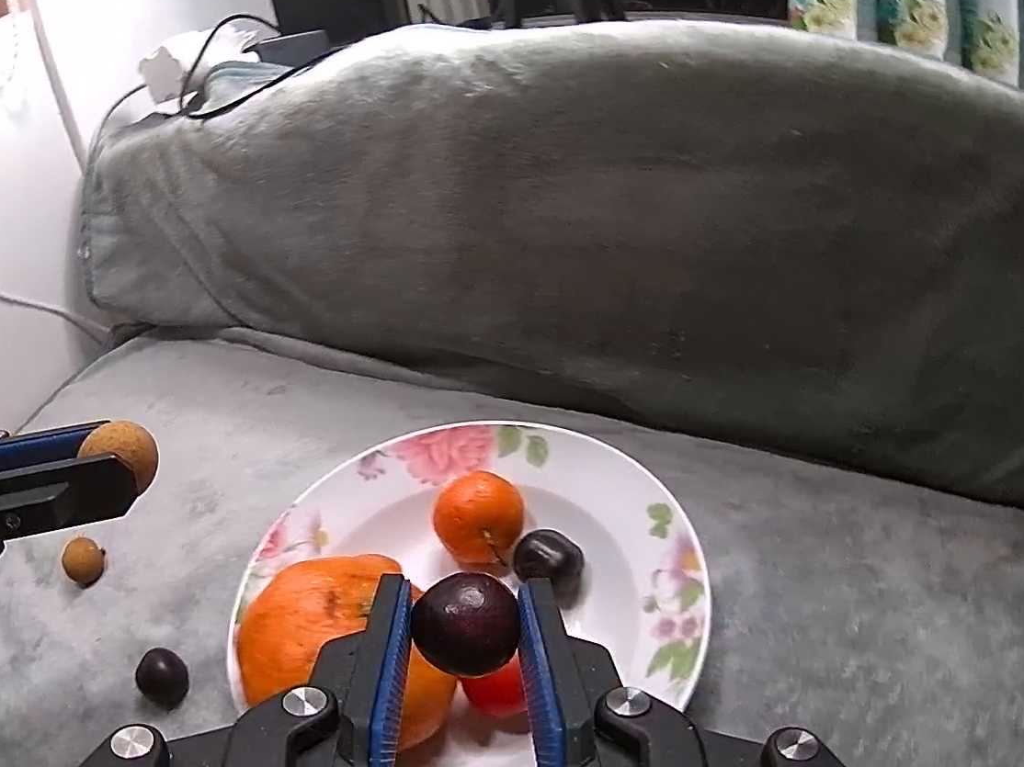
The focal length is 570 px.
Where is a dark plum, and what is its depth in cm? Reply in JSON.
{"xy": [466, 618], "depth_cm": 11.1}
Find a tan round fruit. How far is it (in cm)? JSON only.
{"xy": [124, 440], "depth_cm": 14.6}
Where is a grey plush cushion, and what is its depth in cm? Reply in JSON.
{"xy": [870, 258], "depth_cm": 17.4}
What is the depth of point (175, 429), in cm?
36.6
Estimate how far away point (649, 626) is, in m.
0.18
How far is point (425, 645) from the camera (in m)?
0.11
